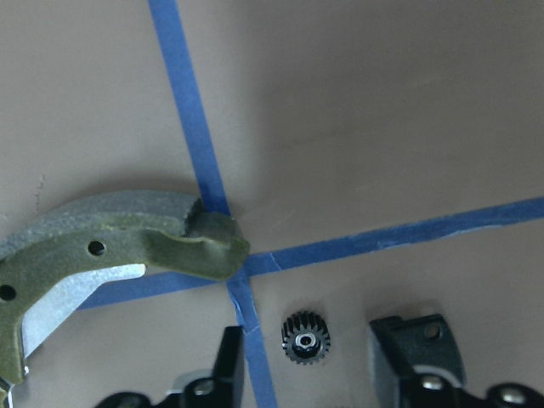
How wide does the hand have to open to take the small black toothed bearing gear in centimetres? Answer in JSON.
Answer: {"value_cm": 2.3}
